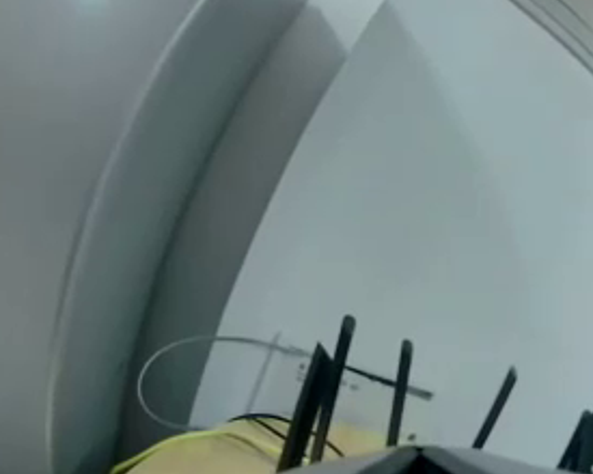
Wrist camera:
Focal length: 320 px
Of point (x=563, y=294) and point (x=361, y=468), the camera is farther from point (x=563, y=294).
The real-world distance between point (x=563, y=294) and point (x=361, y=468) is approximately 0.660m.
Looking at point (x=154, y=425) and point (x=197, y=401), the camera sits closer to point (x=197, y=401).
